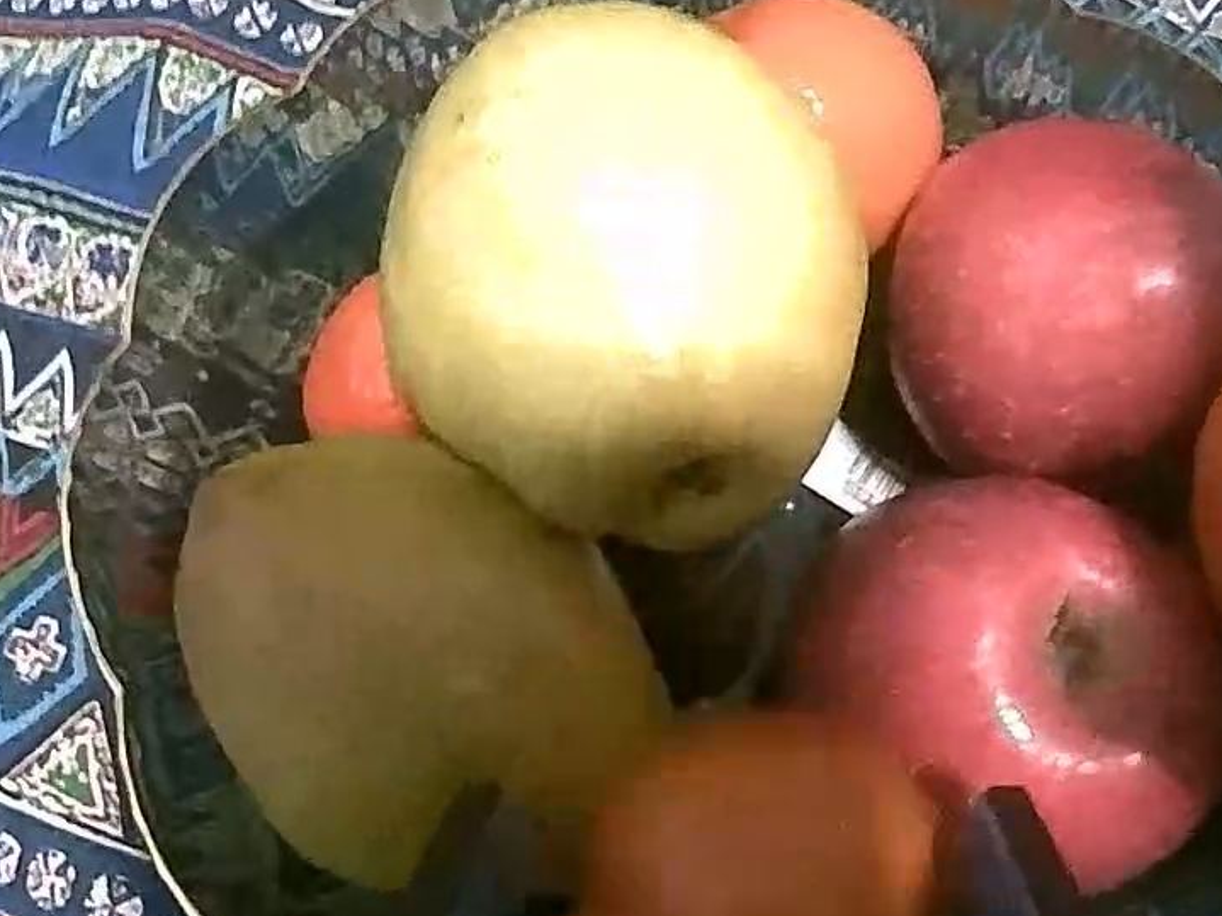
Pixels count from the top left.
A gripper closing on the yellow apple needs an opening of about 0.064 metres.
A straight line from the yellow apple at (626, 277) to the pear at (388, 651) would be 0.052 metres long.
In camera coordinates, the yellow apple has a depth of 0.117 metres.
